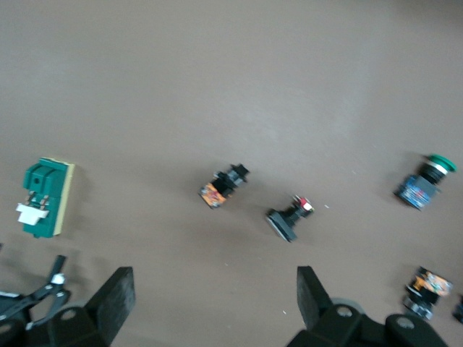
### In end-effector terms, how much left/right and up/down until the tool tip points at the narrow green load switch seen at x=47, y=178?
left: 26.0 cm, then up: 2.5 cm

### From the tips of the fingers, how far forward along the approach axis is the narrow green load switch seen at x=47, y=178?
approximately 25.1 cm

